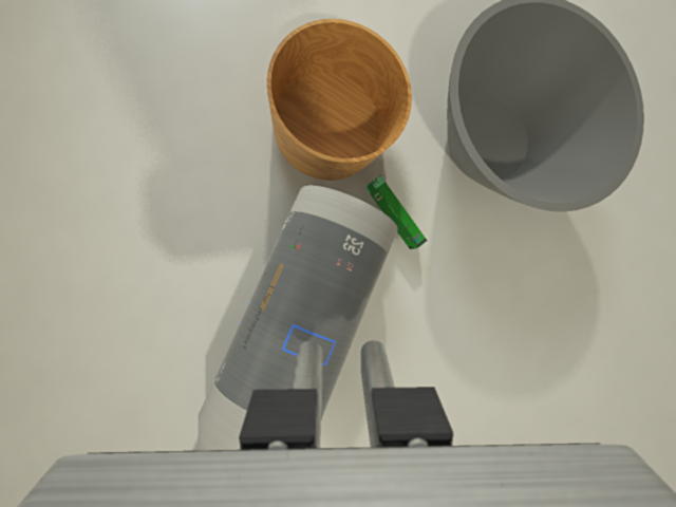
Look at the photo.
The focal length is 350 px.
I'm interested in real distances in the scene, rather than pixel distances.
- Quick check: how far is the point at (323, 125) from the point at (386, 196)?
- about 61 millimeters
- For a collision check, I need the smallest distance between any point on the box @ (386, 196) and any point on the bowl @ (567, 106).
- about 43 millimeters
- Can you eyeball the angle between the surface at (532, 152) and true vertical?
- about 30°
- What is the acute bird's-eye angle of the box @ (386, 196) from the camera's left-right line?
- about 53°
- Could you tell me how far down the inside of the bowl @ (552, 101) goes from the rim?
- about 54 millimeters
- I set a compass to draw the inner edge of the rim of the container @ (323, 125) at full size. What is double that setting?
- about 73 millimeters
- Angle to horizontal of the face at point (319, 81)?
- about 0°
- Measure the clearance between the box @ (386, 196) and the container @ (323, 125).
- about 9 millimeters
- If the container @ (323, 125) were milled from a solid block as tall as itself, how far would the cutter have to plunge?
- about 41 millimeters
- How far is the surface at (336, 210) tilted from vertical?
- about 72°
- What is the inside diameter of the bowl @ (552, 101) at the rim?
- about 113 millimeters
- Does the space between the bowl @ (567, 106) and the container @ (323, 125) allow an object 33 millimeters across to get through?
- no
